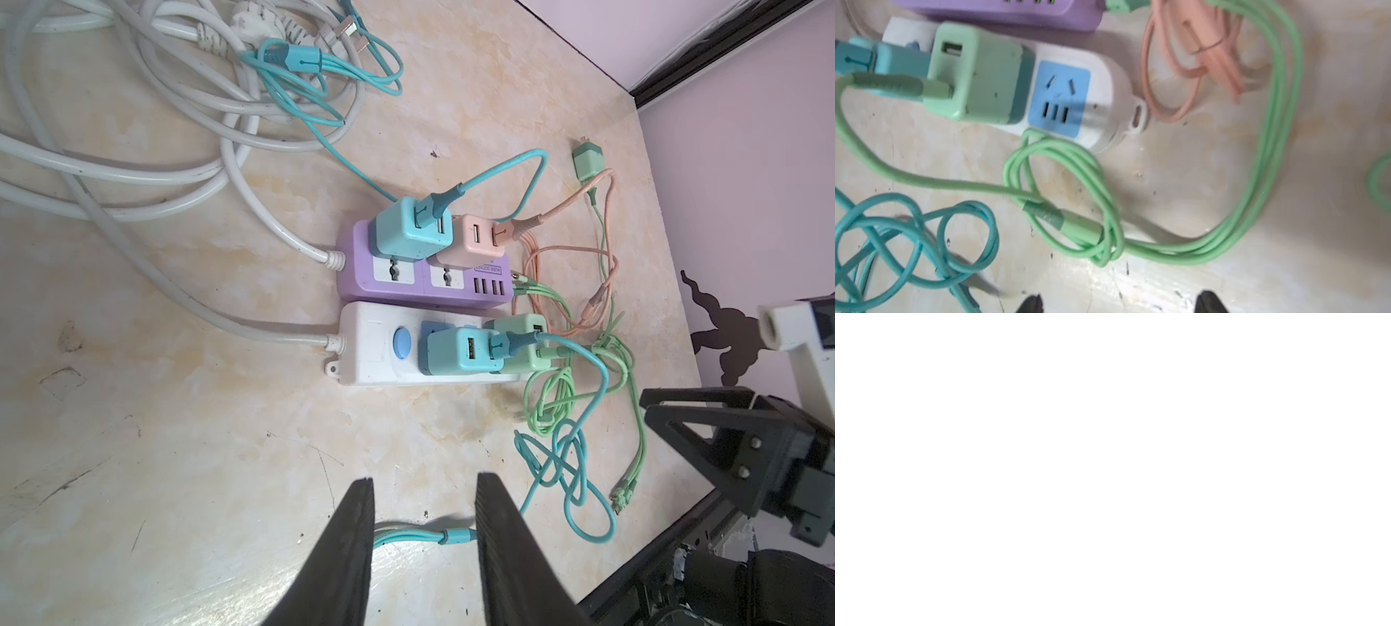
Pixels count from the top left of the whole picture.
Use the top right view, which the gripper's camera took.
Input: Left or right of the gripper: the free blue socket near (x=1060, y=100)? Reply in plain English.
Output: Horizontally, the free blue socket near (x=1060, y=100) is offset from the gripper to the left.
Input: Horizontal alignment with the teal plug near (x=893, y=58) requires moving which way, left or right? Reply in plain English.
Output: Compared with the jaws, the teal plug near (x=893, y=58) is off to the left.
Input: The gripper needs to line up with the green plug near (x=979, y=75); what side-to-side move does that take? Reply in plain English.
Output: Relative to the jaws, the side-to-side position of the green plug near (x=979, y=75) is 6.1 cm left.
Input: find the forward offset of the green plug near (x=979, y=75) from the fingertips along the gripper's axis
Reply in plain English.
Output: To be level with the green plug near (x=979, y=75), the gripper must still advance 8.9 cm.
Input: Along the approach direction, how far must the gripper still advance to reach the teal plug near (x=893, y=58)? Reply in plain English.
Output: In the pointing direction, the distance still to close between the jaws and the teal plug near (x=893, y=58) is 10.8 cm.
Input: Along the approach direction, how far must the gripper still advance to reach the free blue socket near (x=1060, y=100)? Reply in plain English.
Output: The fingertips would draw level with the free blue socket near (x=1060, y=100) after a forward move of 10.6 cm.
